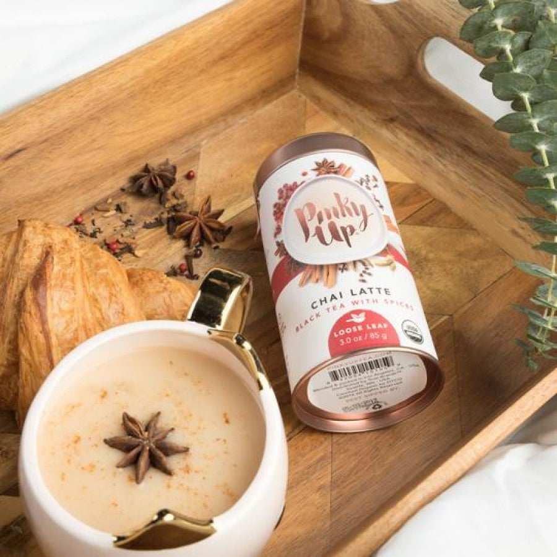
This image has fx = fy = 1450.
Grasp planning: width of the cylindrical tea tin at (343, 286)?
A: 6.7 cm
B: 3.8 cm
A
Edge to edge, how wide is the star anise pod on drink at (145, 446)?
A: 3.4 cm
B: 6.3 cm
A
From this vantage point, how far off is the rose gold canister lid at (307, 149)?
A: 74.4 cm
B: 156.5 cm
A
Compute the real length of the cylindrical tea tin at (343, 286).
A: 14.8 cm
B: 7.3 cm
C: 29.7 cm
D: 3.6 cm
A
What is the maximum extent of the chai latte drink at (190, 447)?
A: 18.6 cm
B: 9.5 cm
B
